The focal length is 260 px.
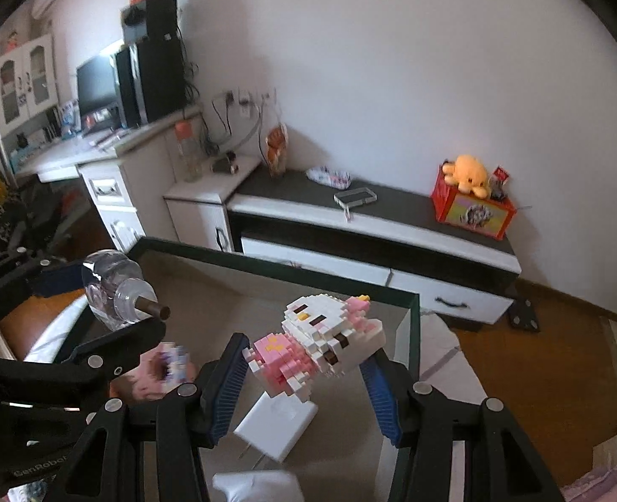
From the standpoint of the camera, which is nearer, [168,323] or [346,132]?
[168,323]

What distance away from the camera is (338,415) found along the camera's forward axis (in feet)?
0.551

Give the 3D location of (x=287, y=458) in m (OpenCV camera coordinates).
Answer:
(-0.014, 0.145, 0.141)

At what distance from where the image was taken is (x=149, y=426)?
0.174 ft

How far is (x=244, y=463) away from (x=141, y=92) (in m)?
1.087

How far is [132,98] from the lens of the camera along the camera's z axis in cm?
69.8

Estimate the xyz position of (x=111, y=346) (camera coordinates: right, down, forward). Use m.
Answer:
(-0.080, 0.037, 0.078)

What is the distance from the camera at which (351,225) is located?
2.819ft

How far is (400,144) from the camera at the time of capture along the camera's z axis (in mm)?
964

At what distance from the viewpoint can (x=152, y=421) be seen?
0.055 metres

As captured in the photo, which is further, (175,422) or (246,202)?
(246,202)

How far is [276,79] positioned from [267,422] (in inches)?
43.85

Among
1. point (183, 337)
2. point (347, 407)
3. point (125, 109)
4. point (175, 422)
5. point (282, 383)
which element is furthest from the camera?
point (125, 109)

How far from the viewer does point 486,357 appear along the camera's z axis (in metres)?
0.902

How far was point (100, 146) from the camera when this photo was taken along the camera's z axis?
0.676m

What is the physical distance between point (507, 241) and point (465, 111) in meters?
0.556

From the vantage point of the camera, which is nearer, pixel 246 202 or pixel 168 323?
pixel 168 323

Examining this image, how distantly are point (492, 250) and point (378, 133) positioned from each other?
0.644 meters

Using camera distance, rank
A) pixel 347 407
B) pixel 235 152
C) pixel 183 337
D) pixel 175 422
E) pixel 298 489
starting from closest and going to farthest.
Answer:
1. pixel 175 422
2. pixel 298 489
3. pixel 347 407
4. pixel 183 337
5. pixel 235 152

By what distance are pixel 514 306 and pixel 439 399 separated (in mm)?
1521

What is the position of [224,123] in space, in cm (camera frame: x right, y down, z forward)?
(-37.7, -59.1, 105.0)

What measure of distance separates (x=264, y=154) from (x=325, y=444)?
1159 millimetres

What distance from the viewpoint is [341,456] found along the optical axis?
14.3 cm
